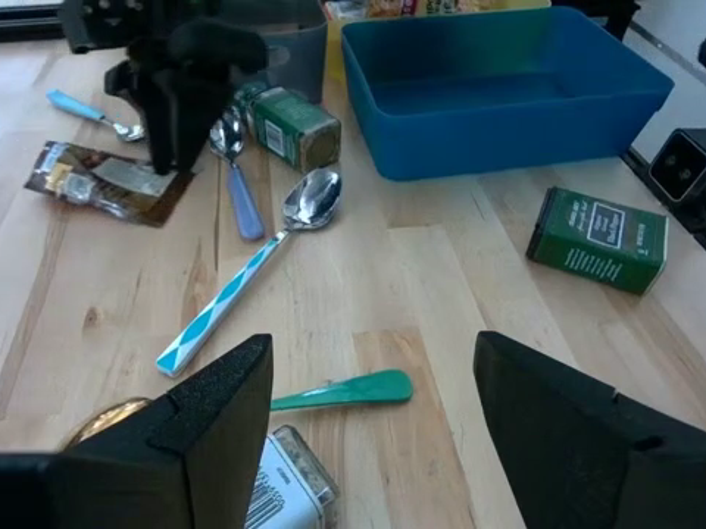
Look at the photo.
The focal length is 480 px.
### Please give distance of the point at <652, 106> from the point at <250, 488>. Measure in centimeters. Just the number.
44.9

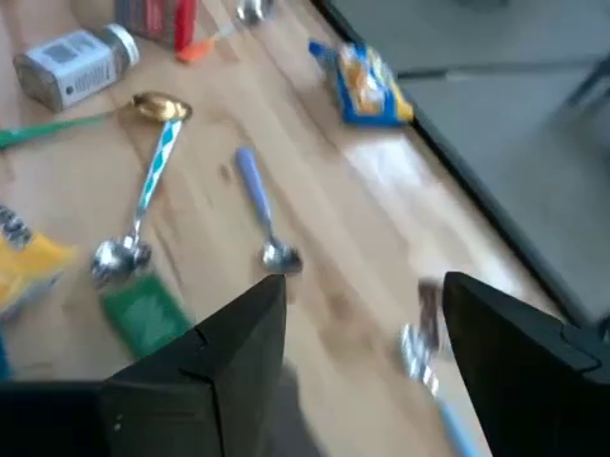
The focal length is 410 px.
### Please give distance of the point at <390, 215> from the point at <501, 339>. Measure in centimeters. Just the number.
39.9

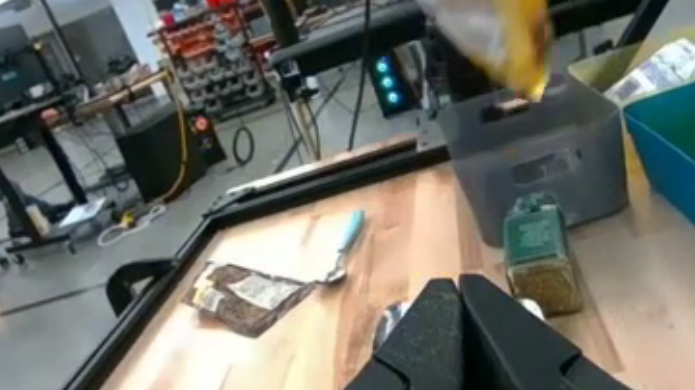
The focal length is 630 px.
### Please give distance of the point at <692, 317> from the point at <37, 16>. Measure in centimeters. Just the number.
549.0

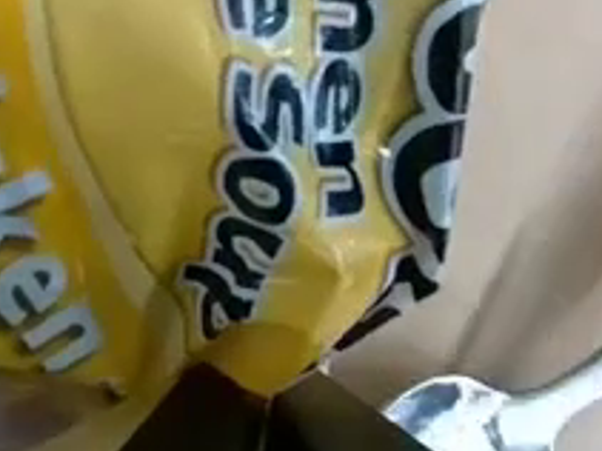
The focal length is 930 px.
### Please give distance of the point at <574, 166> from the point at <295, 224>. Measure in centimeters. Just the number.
6.6

